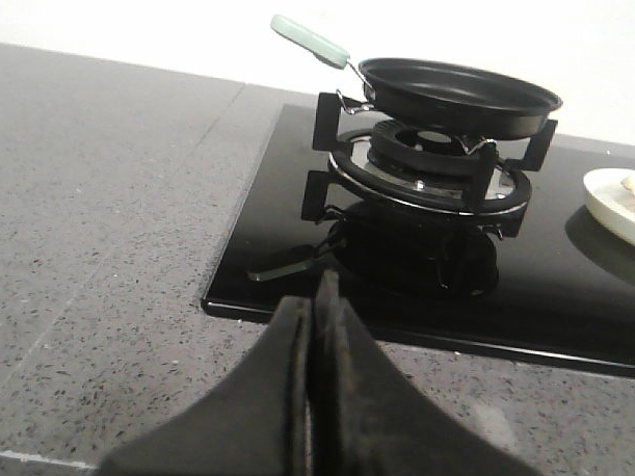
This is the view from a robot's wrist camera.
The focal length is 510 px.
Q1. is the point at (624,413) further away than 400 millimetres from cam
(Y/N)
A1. N

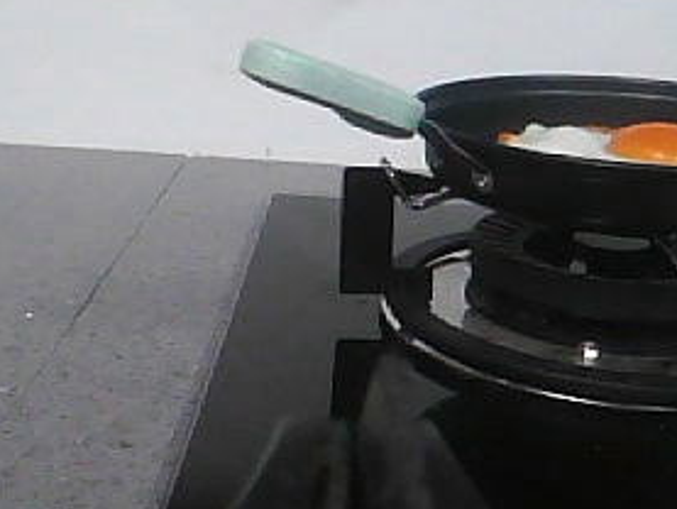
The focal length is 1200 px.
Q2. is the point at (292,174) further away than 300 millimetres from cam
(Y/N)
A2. Y

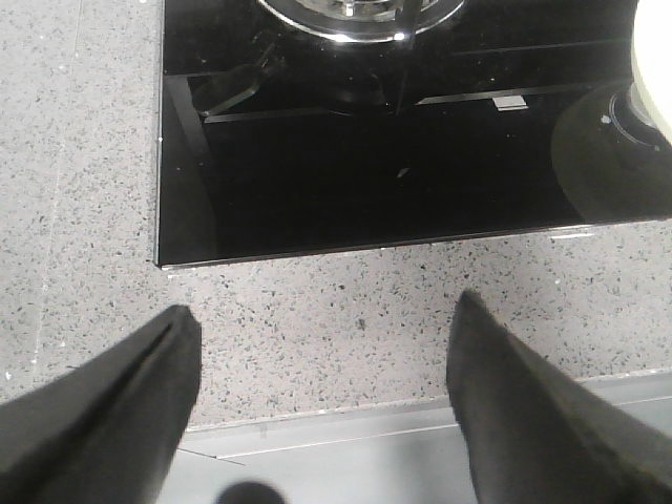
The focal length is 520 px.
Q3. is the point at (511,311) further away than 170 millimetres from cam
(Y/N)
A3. Y

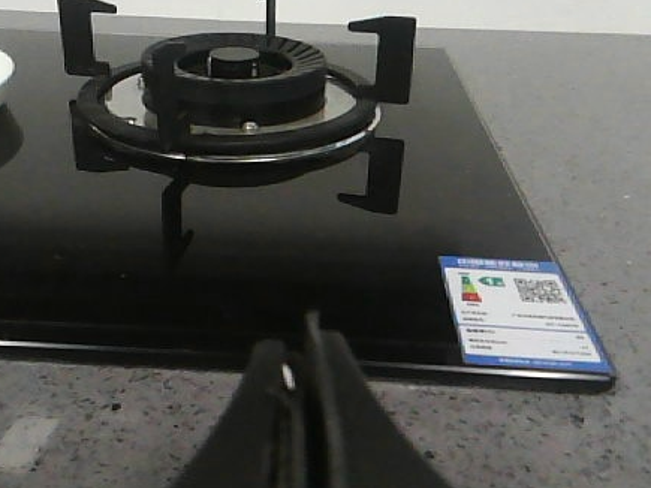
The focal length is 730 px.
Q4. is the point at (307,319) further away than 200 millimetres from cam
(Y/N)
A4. Y

